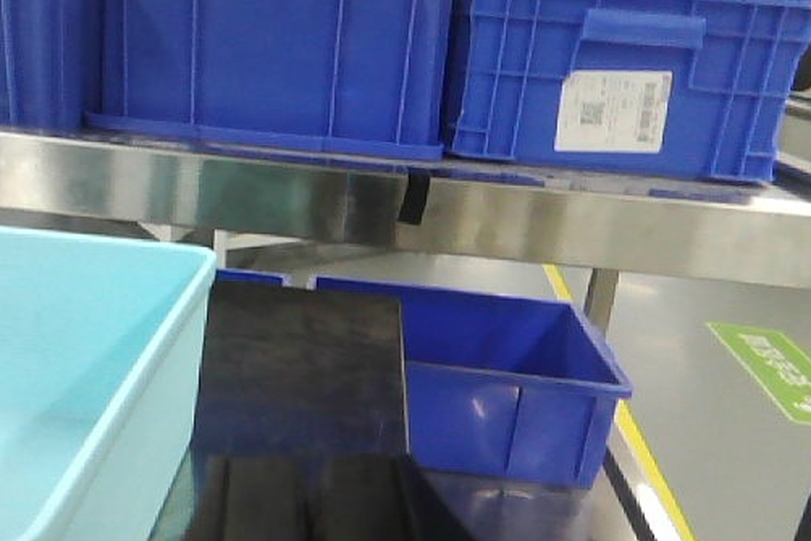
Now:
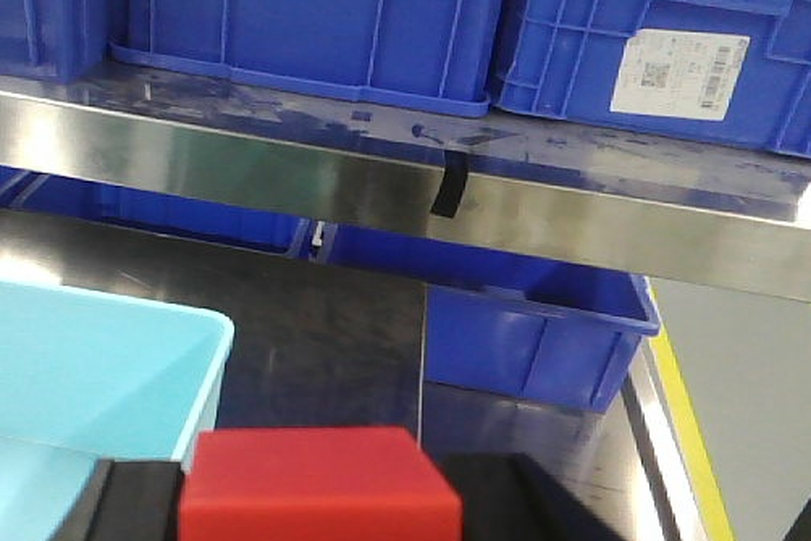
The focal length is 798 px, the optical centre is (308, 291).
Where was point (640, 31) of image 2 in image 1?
[573, 73]
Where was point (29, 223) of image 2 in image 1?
hidden
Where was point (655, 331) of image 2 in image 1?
[628, 395]
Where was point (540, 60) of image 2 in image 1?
[486, 106]
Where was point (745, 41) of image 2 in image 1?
[668, 75]
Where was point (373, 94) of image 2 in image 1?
[336, 143]
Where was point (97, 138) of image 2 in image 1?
[75, 170]
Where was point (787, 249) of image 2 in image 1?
[735, 232]
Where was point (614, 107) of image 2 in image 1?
[558, 146]
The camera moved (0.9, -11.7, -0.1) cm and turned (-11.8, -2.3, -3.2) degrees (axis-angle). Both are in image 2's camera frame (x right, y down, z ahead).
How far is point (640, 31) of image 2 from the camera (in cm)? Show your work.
Match in image 1: (573, 73)
Lens distortion: small
Without the rotation = (573, 73) rotated by (11.8, 2.3, 3.2) degrees = (651, -104)
Shift in y = -104 − 31 = -135 px
Pixels from centre = -104 − 291 = -395 px
Depth = (focal length × move down − pixels from centre × move ahead) / shift = (798 × (-11.7) − (-395) × (-0.1)) / (-135) = (-9336.6 − 39.5) / (-135) = -9376.1 / (-135) = 69.5 cm
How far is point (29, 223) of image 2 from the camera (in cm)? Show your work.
Match in image 1: hidden, so can't triangulate
Depth by eye ≈ 65.9 cm
